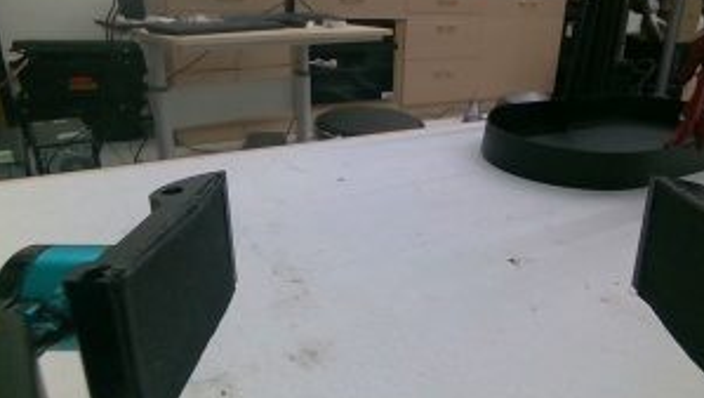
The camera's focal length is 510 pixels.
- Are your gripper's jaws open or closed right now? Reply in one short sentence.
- My gripper is open, with a wide gap between its jaws.
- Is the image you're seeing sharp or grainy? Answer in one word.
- Grainy
- Depth check: which is nearer the camera, the point at (130, 133) or the desk seen at (250, 36)?
- the desk seen at (250, 36)
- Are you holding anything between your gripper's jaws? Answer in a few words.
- No, nothing between them.
- Estimate how far the desk seen at (250, 36) lies from the point at (41, 15) in the physical scene.
- around 1.8 m
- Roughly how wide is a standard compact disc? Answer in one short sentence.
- A standard compact disc is about 12 centimetres across.
